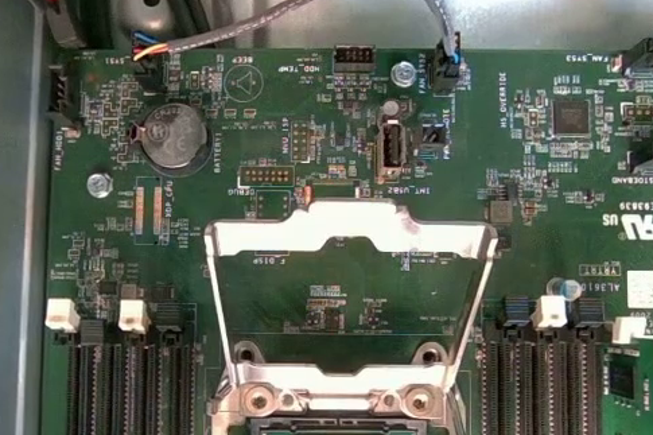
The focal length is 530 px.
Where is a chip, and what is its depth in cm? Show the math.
Pixel: (568, 112)
Edge pixels: (554, 117), (589, 117)
Apparent size = 589 - 554 = 35 px
Physical size: about 1.1 cm
Distance = focal length * physical size / apparent size = 530 * 1.1 / 35 = 16.7 cm
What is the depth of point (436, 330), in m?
0.161
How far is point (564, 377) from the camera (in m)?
0.155
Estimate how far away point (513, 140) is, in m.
0.164
